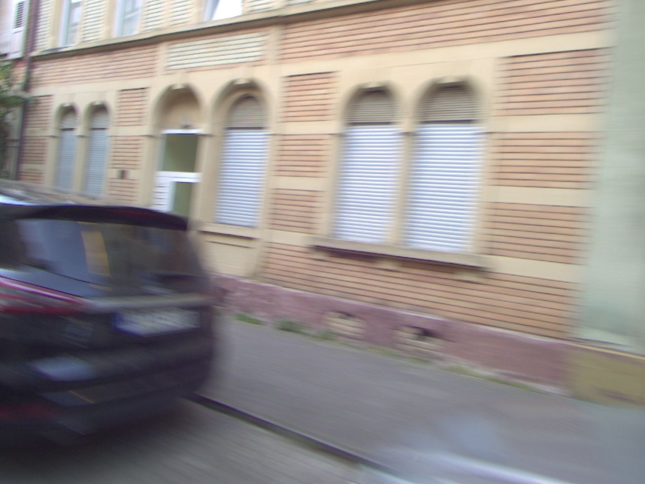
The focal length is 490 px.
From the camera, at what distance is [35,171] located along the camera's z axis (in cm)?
1117

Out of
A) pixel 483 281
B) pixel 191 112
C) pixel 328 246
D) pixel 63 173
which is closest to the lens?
pixel 483 281

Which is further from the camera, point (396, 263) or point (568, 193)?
point (396, 263)

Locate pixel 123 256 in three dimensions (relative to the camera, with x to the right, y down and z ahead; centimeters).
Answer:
(-123, 9, 305)

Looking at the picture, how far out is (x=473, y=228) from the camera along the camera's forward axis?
5991 millimetres

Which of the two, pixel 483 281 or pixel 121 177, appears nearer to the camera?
pixel 483 281

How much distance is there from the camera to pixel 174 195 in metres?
9.28

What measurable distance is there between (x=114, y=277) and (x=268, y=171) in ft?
15.8

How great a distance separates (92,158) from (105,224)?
27.6ft

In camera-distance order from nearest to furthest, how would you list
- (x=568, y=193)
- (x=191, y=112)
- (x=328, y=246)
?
(x=568, y=193)
(x=328, y=246)
(x=191, y=112)

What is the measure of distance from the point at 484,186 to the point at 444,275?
1.17 m

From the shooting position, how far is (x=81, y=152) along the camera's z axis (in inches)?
409

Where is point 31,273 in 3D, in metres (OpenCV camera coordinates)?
(-1.54, 0.16, 2.60)

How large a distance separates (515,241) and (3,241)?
5.02 metres

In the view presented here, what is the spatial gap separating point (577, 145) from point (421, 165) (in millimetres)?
1900

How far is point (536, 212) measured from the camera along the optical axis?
221 inches

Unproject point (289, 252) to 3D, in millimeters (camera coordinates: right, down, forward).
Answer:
(-501, 148, 7389)

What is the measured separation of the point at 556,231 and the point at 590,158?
857mm

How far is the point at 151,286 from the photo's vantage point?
9.76ft

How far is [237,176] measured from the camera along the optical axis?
27.4ft

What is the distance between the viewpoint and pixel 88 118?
10.4 metres

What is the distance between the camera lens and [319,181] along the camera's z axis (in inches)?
282

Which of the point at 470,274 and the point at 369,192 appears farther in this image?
the point at 369,192
